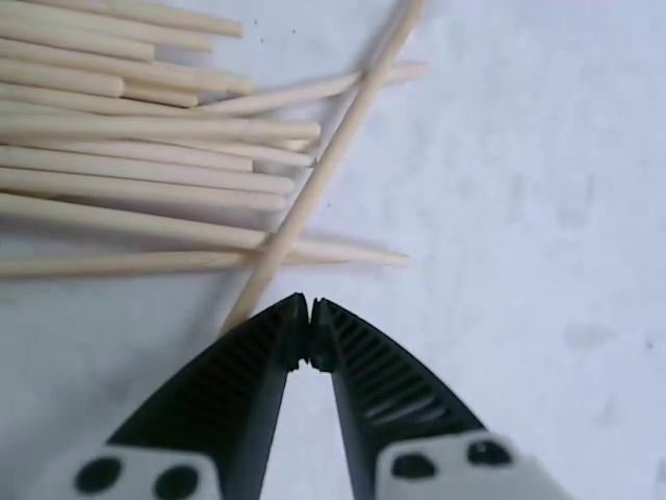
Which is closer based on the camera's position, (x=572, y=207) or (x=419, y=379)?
(x=419, y=379)

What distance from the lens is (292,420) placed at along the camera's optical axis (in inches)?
6.09

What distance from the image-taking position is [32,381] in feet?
0.415

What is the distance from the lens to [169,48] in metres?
0.146

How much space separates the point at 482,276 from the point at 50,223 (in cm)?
14.1

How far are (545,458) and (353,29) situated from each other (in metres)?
0.170

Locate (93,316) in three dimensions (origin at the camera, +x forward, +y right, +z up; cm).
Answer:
(13.4, -7.1, -1.9)

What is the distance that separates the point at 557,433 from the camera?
17.5 cm

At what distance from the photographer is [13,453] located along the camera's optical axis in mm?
124

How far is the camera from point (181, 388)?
0.098 metres

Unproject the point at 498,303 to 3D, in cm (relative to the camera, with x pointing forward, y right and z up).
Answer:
(17.4, 5.7, -2.0)

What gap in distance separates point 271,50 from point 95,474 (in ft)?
0.424

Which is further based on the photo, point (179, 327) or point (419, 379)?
point (179, 327)

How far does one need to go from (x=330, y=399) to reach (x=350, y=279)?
4.1 centimetres

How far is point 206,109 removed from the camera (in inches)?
5.59

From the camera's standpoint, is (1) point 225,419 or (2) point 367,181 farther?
(2) point 367,181

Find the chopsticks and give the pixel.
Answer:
[157,177]

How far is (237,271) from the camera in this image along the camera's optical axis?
146 millimetres
